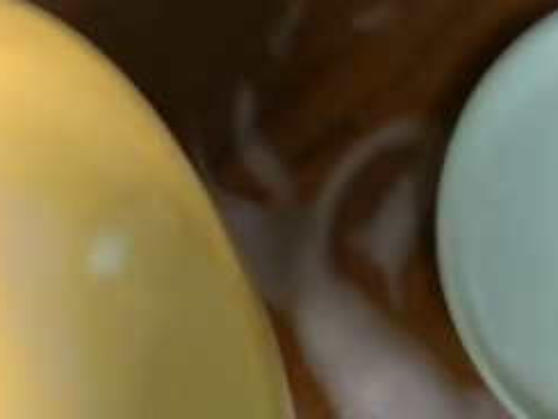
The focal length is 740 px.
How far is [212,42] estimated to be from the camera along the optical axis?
32.0 cm

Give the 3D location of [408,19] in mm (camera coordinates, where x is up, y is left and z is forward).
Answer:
(81, -55, 318)

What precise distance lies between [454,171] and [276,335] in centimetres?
9.6

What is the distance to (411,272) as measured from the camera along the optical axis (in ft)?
0.947

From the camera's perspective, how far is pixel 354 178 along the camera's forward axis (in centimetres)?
30.0

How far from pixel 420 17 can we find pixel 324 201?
0.092 metres

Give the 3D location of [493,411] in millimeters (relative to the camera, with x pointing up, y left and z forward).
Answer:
(-75, -79, 272)

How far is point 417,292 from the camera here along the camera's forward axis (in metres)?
0.286

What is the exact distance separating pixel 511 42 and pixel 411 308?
12.1 centimetres

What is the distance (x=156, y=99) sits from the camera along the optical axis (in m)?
0.314

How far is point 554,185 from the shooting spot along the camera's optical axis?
0.960 ft

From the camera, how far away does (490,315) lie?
281 mm

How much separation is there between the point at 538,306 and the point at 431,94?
96 millimetres

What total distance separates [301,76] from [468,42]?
2.82 inches

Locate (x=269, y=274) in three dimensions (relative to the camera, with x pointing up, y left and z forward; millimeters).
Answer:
(-26, 4, 291)

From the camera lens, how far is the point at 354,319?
0.285m

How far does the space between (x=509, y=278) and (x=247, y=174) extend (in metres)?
0.111

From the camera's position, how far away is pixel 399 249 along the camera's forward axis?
291 mm
